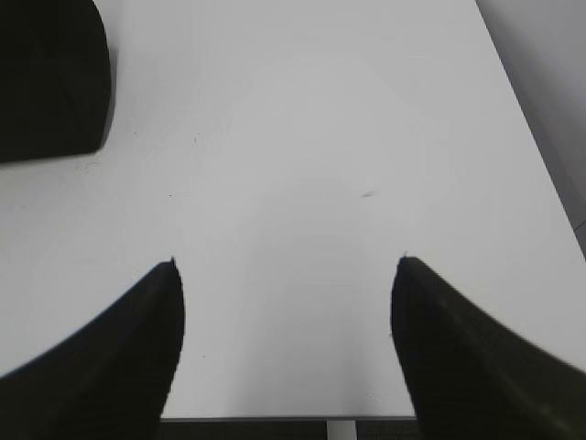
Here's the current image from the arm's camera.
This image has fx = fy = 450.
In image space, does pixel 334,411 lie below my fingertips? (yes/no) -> yes
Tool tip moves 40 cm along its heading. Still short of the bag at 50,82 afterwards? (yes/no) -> no
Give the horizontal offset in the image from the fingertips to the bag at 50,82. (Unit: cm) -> 17.8 cm to the left
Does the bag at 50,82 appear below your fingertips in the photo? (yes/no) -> no
